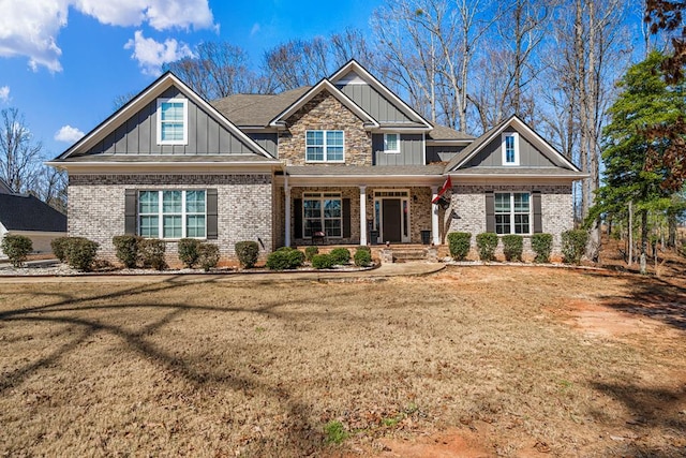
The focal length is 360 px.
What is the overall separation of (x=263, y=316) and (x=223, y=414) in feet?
10.2

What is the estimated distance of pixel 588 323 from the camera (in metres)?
6.18

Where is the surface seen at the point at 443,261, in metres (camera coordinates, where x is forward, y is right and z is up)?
(12.97, 3.62, -1.16)

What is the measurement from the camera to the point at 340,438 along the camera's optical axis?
2738 millimetres

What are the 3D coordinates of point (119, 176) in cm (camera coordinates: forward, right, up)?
(1217, -758, 178)

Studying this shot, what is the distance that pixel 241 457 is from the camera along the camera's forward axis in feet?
8.18

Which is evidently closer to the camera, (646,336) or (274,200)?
(646,336)

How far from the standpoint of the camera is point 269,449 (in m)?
2.58

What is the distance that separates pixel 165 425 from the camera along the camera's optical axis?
2859 mm

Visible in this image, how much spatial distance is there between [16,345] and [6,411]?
6.53 ft

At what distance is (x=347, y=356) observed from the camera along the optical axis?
4328mm

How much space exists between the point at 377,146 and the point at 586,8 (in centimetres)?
1340

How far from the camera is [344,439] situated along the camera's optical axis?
8.96 ft

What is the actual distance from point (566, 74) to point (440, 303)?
1991 centimetres

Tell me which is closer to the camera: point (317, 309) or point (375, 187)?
point (317, 309)

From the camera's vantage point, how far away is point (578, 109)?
69.6ft

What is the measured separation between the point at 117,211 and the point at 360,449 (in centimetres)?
1245

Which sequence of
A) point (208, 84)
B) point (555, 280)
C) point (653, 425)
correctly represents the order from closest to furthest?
point (653, 425)
point (555, 280)
point (208, 84)

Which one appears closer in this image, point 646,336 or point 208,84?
point 646,336

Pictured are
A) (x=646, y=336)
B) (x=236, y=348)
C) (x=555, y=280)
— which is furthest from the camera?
(x=555, y=280)

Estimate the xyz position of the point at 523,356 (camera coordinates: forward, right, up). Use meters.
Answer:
(4.45, 2.24, -1.58)

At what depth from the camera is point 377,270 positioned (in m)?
10.8

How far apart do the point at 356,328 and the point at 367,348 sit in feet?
2.75
